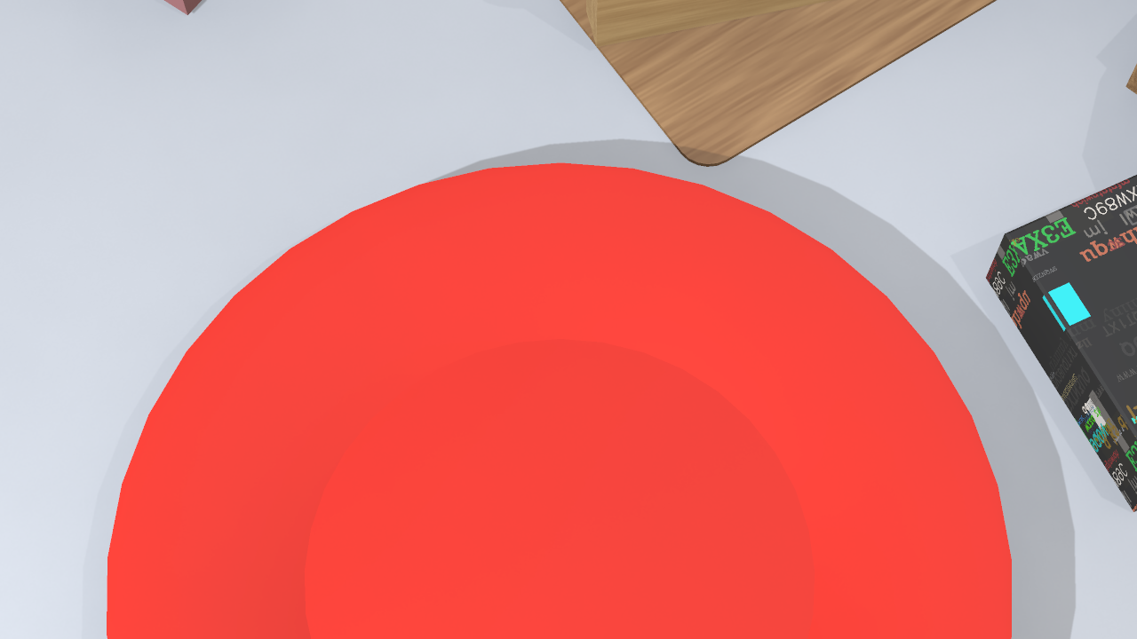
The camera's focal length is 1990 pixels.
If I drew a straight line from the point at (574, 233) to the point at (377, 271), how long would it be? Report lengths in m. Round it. Approximately 0.06 m
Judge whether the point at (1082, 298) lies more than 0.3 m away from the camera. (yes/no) Yes
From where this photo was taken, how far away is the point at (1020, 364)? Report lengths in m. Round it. Approximately 0.59 m
